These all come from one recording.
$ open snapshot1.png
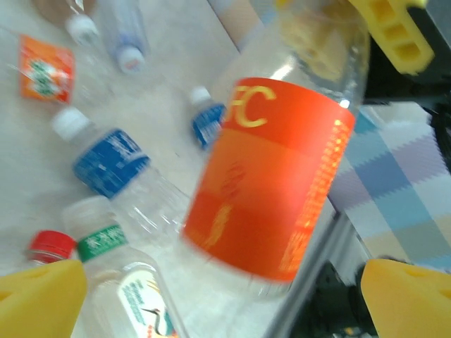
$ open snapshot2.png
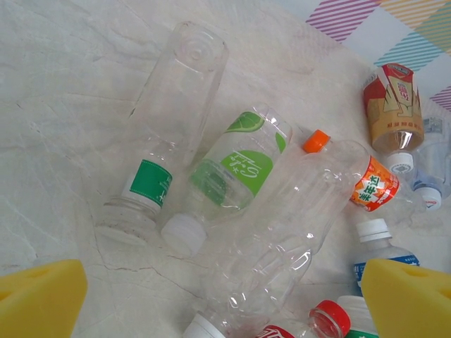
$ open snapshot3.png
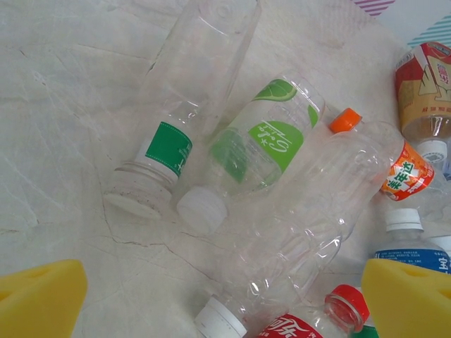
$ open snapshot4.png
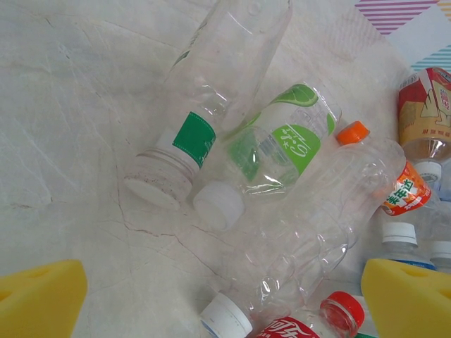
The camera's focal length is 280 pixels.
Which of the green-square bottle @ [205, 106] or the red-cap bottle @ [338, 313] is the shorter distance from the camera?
The green-square bottle.
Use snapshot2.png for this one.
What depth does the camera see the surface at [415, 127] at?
0.382 meters.
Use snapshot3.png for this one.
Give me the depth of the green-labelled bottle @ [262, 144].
0.200 meters.
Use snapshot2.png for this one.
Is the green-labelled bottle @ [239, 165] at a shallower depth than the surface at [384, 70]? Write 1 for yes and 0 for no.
1
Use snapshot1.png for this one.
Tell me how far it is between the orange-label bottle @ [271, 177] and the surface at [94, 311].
0.202 meters.
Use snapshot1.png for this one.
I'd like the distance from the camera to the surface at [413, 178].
0.601 meters.
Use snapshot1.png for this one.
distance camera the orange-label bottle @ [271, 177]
0.106 meters.
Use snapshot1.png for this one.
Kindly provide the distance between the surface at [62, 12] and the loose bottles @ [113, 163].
0.213 meters.
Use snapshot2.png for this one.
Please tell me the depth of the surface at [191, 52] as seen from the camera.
0.254 meters.
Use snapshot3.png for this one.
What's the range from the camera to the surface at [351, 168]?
0.228 meters.
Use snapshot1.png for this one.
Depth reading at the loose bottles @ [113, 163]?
0.244 meters.
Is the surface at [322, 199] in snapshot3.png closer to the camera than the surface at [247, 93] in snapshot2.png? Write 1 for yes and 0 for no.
1
